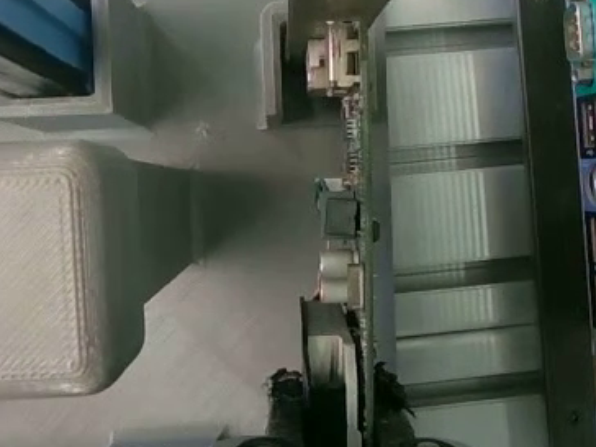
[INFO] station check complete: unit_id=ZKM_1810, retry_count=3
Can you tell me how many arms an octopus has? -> An octopus has eight arms.
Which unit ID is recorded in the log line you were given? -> ZKM_1810
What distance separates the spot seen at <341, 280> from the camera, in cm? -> 15.0 centimetres
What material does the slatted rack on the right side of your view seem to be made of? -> Metal
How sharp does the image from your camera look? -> Somewhat soft and grainy
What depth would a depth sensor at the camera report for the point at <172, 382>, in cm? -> 21.4 centimetres
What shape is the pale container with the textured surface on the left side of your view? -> Rectangular with rounded corners
